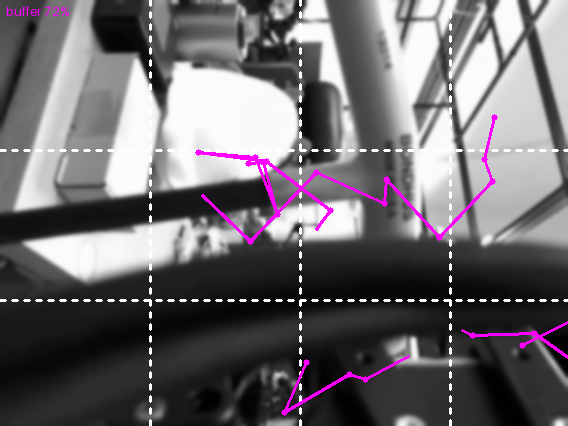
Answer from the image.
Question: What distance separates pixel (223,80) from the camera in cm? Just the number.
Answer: 60.3

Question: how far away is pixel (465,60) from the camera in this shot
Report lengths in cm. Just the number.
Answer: 433.3

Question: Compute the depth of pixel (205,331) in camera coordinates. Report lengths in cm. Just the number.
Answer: 6.6

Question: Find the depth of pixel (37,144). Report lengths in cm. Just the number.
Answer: 35.7

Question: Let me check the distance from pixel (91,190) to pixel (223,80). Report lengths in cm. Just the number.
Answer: 28.6

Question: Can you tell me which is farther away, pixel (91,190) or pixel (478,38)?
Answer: pixel (478,38)

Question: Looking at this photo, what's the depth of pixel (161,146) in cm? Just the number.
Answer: 57.5

